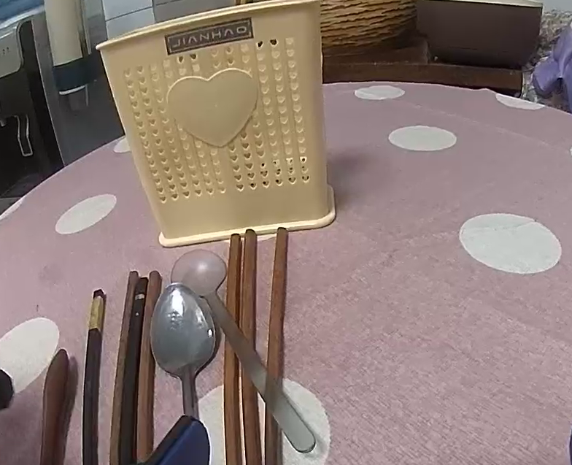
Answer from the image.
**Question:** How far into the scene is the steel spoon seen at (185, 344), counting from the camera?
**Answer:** 228 millimeters

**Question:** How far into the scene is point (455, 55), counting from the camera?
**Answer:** 734 millimeters

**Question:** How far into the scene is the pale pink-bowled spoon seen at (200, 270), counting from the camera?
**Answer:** 285 millimeters

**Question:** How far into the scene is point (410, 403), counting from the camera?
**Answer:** 181 millimeters

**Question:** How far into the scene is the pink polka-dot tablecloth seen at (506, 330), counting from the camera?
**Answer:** 205 millimeters

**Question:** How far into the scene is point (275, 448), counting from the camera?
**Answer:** 170 millimeters

